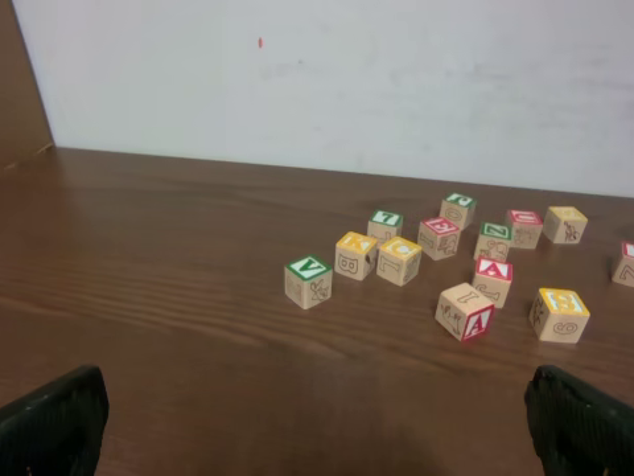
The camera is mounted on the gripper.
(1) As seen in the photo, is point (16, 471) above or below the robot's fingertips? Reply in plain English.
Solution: Point (16, 471) appears below the robot's fingertips in the photo.
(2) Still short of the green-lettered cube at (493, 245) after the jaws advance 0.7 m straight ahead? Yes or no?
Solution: No.
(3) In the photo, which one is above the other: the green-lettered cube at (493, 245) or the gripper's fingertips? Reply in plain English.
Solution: In the photo, the green-lettered cube at (493, 245) is above the gripper's fingertips.
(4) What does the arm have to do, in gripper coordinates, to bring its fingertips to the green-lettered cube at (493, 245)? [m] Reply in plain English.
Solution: In gripper coordinates, the offset from the fingertips to the green-lettered cube at (493, 245) is 0.176 m right, 0.118 m down and 0.303 m forward.
